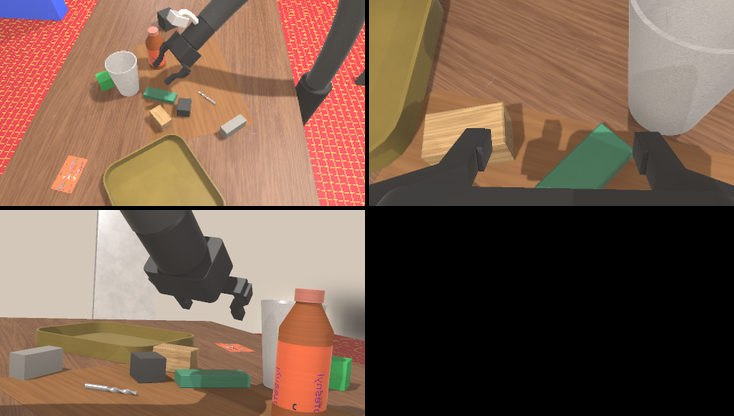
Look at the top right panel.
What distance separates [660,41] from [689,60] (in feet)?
0.056

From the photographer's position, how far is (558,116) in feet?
0.857

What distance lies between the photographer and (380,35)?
12.92 inches

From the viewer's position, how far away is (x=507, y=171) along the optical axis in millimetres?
239

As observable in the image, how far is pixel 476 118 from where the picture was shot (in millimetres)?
226

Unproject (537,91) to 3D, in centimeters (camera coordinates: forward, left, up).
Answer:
(27.6, 1.2, 1.0)

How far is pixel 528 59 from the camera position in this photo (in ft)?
0.975

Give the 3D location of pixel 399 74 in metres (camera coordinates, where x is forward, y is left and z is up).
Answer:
(0.298, 0.146, 0.027)

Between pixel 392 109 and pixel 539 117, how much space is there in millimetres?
132

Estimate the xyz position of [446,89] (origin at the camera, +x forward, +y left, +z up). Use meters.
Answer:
(0.288, 0.098, 0.013)

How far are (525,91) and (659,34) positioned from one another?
0.499 ft

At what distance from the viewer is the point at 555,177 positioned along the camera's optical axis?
0.707 ft

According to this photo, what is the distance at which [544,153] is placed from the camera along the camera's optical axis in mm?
244

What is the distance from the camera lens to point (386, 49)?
0.317 metres

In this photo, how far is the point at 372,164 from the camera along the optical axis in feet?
0.793
